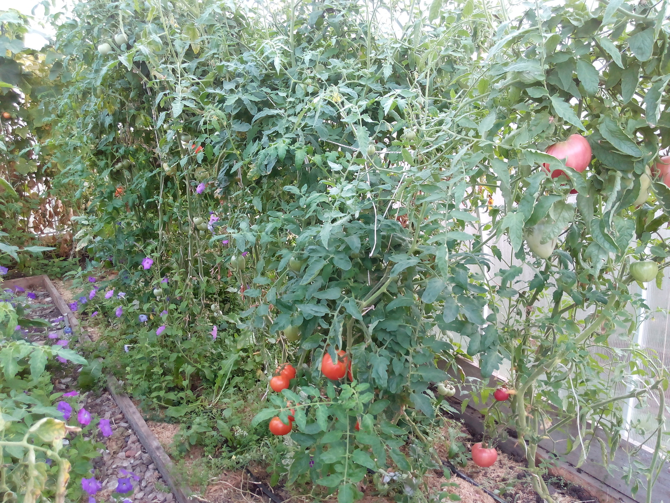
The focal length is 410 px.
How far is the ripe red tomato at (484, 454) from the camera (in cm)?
144.0
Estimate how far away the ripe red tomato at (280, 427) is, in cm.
107.0
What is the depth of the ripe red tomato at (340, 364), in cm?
99.0
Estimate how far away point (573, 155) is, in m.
0.678
